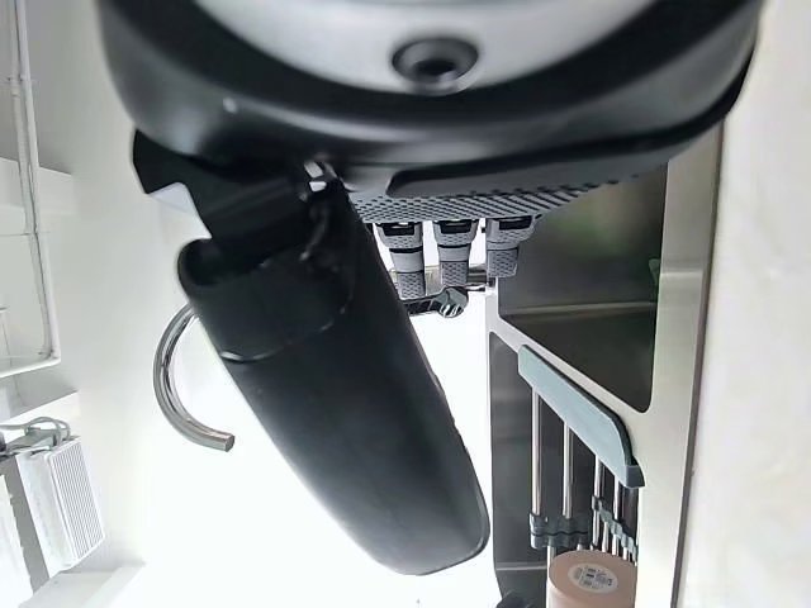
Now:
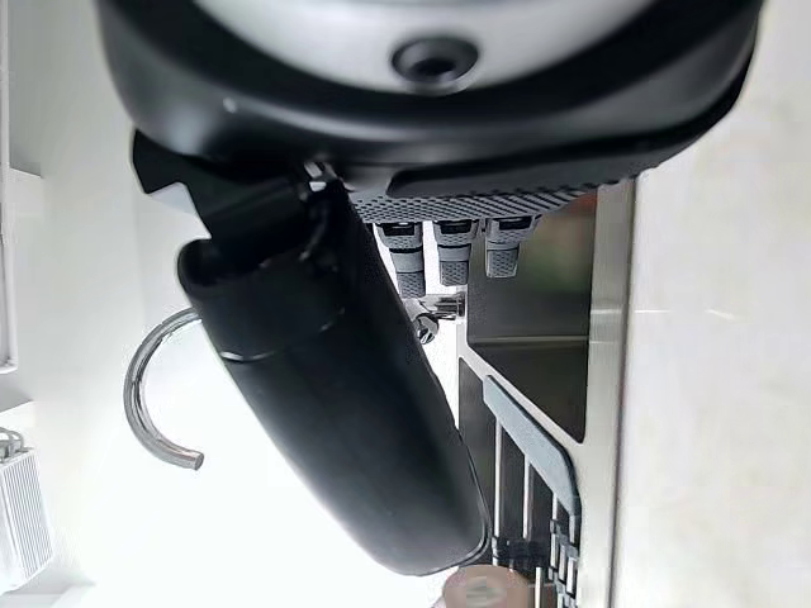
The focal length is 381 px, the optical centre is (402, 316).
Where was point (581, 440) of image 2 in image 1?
[643, 408]
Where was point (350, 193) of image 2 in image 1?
on the gripper
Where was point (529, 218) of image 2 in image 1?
on the gripper
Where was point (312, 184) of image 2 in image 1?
on the gripper
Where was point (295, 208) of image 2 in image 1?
on the gripper
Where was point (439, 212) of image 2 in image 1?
on the gripper
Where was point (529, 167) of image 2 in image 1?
on the gripper
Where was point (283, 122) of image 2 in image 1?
on the gripper
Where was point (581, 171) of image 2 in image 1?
on the gripper
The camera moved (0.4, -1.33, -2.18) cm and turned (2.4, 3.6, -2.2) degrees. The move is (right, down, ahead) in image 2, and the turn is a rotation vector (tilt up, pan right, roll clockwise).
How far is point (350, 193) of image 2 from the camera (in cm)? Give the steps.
In image 1: it moves with the camera, so can't triangulate
Estimated depth: about 6.9 cm
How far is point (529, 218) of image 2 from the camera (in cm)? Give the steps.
In image 1: it moves with the camera, so can't triangulate
Estimated depth: about 11.1 cm
